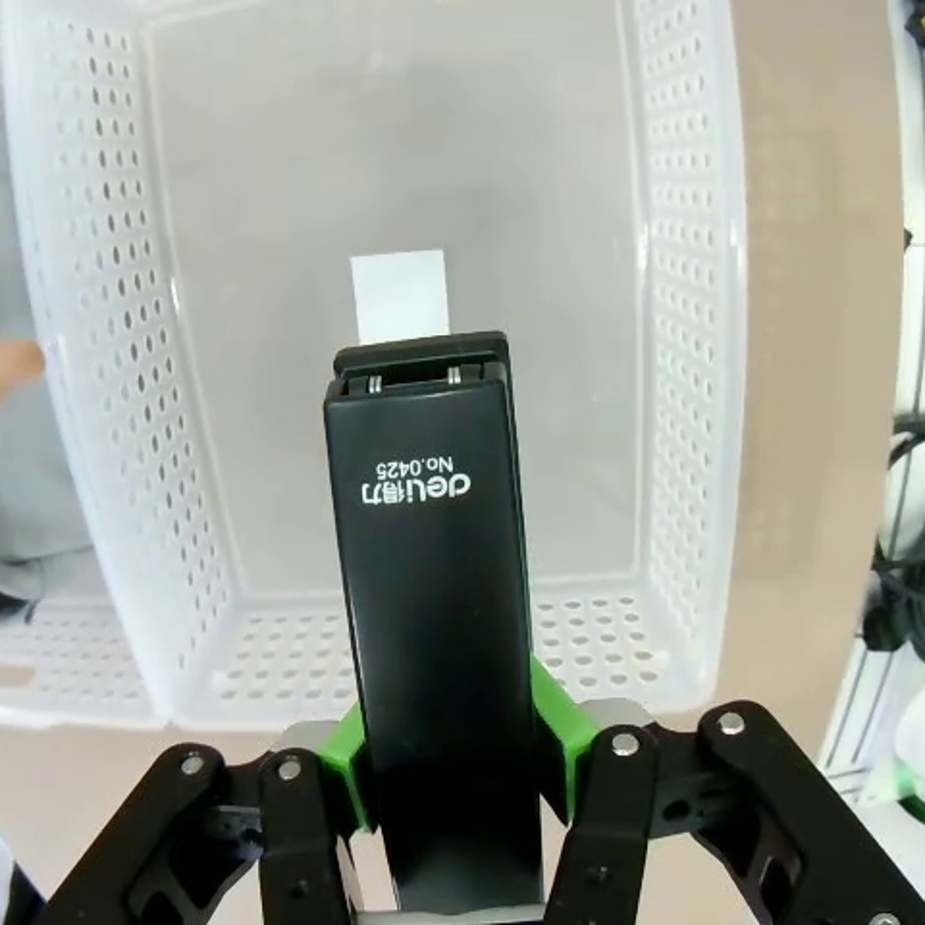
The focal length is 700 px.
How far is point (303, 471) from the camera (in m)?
0.294
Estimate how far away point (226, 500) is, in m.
0.302
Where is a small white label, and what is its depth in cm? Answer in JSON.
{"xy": [399, 288], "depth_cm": 26.1}
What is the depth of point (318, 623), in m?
0.304
